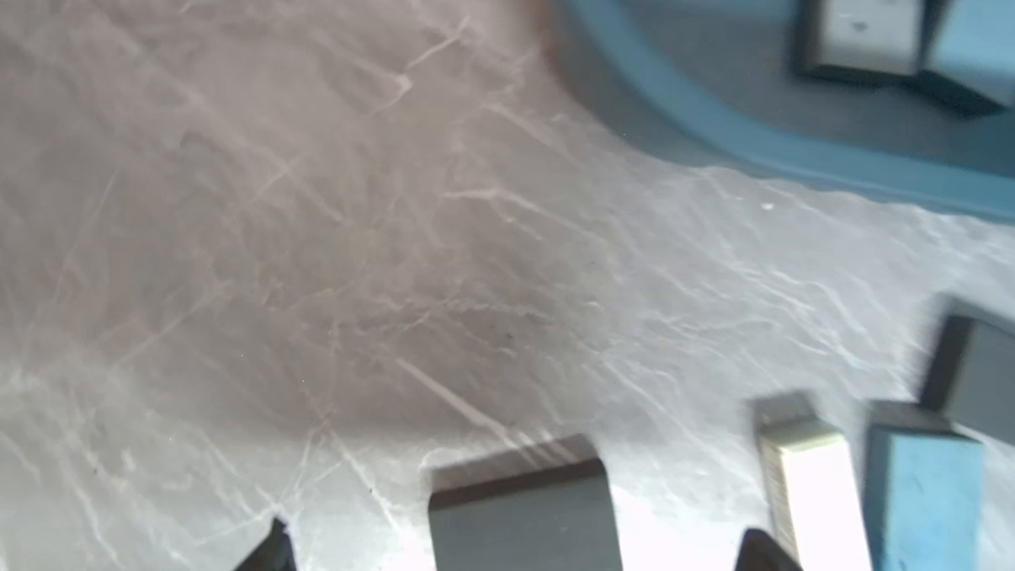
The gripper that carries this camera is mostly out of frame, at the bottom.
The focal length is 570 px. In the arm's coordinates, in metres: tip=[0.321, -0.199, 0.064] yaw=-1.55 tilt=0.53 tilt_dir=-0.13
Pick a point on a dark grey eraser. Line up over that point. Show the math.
Dark grey eraser: pixel (523, 533)
Going straight down, the gripper lands at: (504, 464)
Gap right in the picture ≈ 0.005 m
Gap up in the picture ≈ -0.014 m
Picture right, in the arm's axes = (cos(yaw), sin(yaw)) = (cos(-1.55), sin(-1.55)) = (0.021, -1.000)
Picture up, in the arm's axes = (-sin(yaw), cos(yaw)) = (1.000, 0.021)
Move = gap right * picture right + gap up * picture up = 0.005 * (0.021, -1.000) + (-0.014) * (1.000, 0.021) = (-0.014, -0.005) m
Target = tip + move = (0.321, -0.199) + (-0.014, -0.005) = (0.307, -0.204) m
Distance to move = sqrt((-0.014)^2 + (-0.005)^2) = 0.015 m
Lined up already (within 0.02 m)? 0.015 < 0.02, so yes
